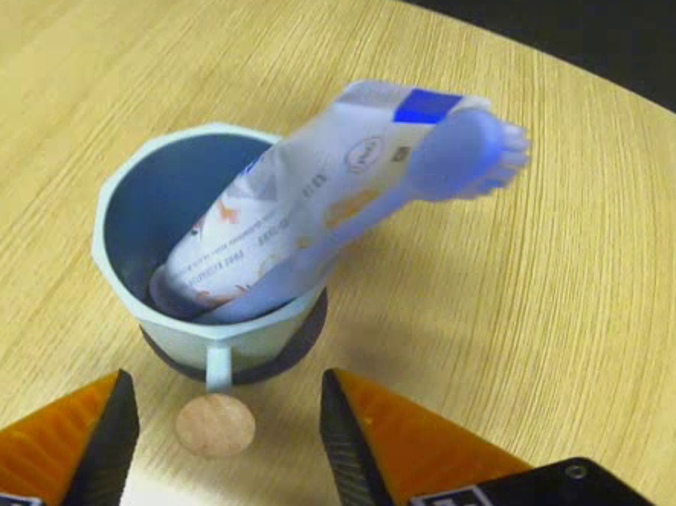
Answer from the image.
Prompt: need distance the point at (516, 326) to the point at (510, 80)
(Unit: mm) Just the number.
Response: 215

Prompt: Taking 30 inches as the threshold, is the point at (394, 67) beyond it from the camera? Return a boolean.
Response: false

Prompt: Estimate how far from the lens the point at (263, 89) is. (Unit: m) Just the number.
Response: 0.31

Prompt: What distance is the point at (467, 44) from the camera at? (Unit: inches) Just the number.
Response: 14

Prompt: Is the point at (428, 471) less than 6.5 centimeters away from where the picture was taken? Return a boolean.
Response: false

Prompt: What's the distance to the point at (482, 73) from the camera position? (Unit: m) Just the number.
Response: 0.35

